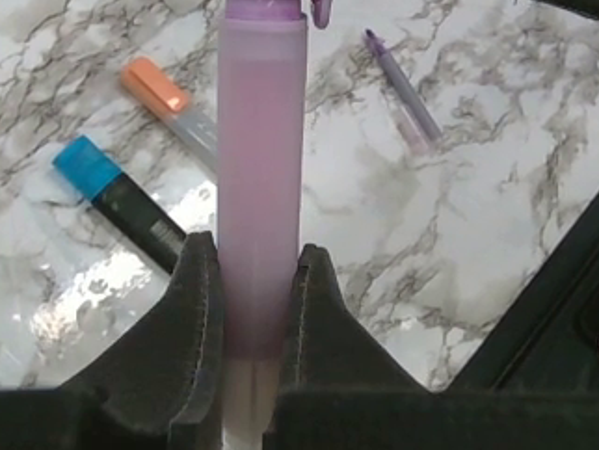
the pink-purple marker at (263,142) depth value: 0.116 metres
point-to-point distance the pink-purple marker at (263,142)–pixel (255,92): 0.008 metres
depth of pixel (226,138): 0.118 metres
line length pixel (4,279) to pixel (15,229): 0.029 metres
pixel (15,229) camera range: 0.403 metres
pixel (90,324) distance to camera: 0.401 metres
farther from camera (pixel (4,279) vs pixel (255,92)): pixel (4,279)
viewer distance to pixel (127,56): 0.468 metres
